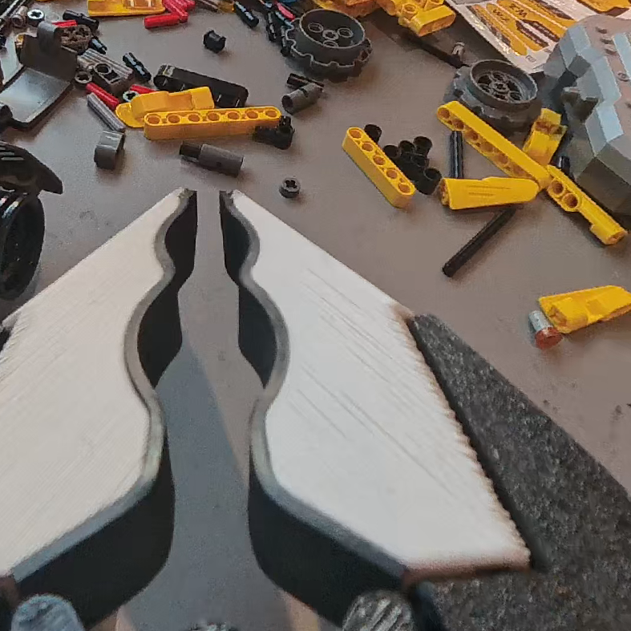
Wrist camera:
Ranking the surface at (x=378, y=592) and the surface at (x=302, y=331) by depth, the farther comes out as the surface at (x=302, y=331).
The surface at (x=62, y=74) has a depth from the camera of 244 millimeters.
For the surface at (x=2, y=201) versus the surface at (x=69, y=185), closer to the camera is the surface at (x=2, y=201).
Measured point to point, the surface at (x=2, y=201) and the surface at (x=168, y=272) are 84 millimeters apart.
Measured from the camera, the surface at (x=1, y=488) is 68 millimeters away.
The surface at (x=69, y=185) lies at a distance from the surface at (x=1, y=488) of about 176 millimeters.
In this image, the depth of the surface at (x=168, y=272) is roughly 104 millimeters.
